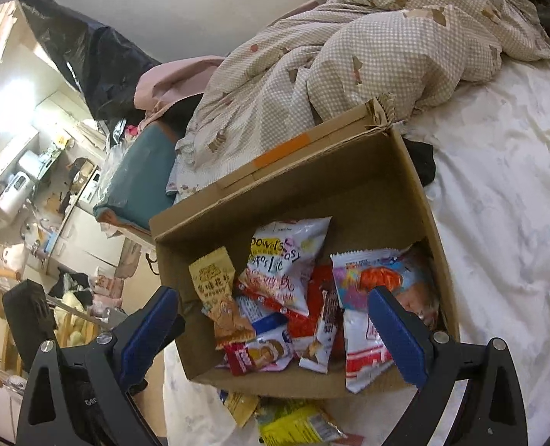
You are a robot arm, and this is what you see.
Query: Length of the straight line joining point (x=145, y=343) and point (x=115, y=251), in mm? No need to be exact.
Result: roughly 2876 mm
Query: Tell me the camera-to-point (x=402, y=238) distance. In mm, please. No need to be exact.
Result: roughly 221 mm
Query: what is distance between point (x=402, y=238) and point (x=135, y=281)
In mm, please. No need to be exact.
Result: roughly 2201 mm
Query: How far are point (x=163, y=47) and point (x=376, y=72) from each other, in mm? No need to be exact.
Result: roughly 1549 mm
